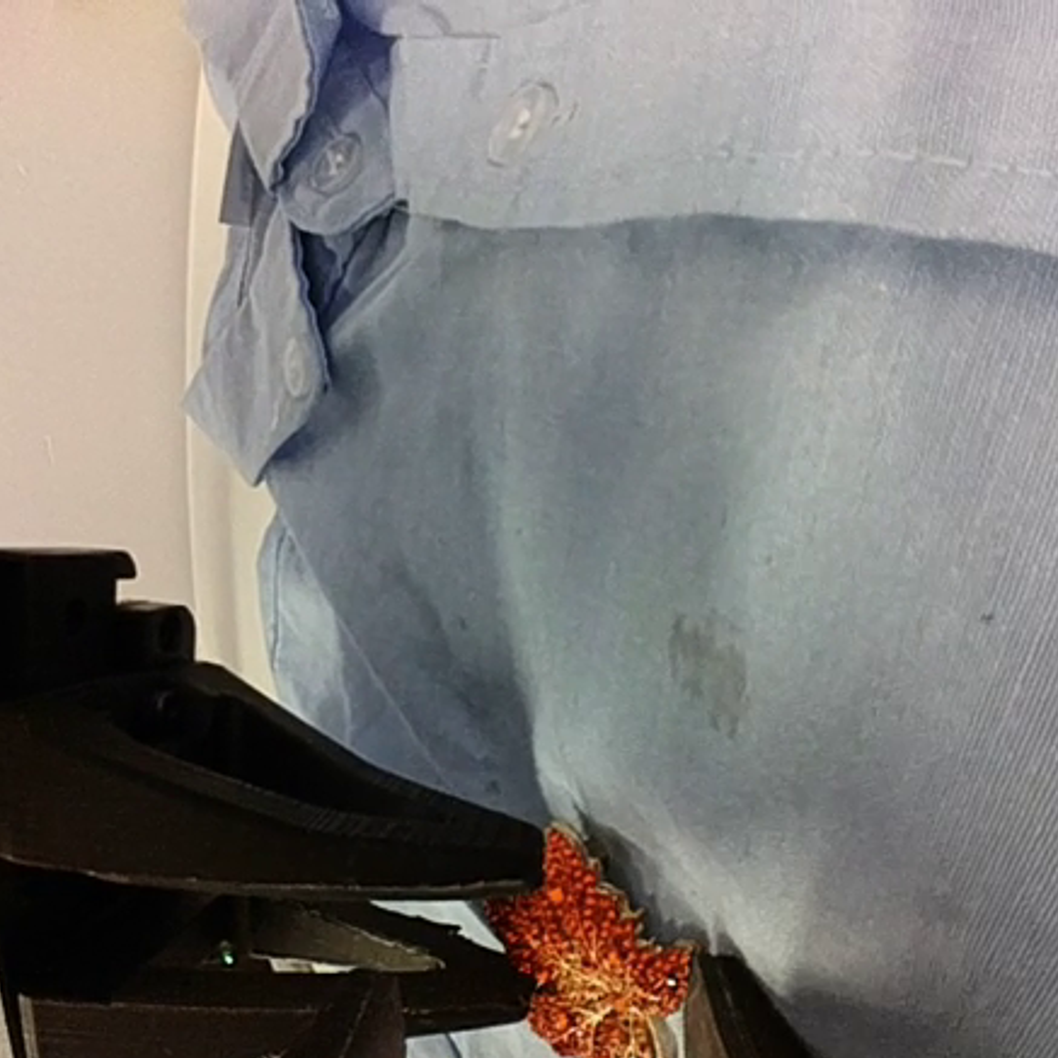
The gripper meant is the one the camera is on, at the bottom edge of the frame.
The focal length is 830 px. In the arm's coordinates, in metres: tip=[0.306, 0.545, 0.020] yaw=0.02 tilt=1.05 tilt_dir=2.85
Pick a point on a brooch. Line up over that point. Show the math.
Brooch: at (587, 962)
Spot straight below the gripper: (606, 980)
Offset right in the picture: about -0.004 m
Offset up in the picture: about 0.001 m
Picture right, in the arm's axes = (cos(yaw), sin(yaw)) = (cos(0.02), sin(0.02)) = (1.000, 0.020)
Picture up, in the arm's axes = (-sin(yaw), cos(yaw)) = (-0.020, 1.000)
Move = offset right * picture right + offset up * picture up = -0.004 * (1.000, 0.020) + 0.001 * (-0.020, 1.000) = (-0.004, 0.001) m
New position = tip + move = (0.306, 0.545) + (-0.004, 0.001) = (0.302, 0.546) m
Distance to move = sqrt((-0.004)^2 + 0.001^2) = 0.004 m
Lined up to begin with (within 0.02 m)? 0.004 < 0.02, so yes
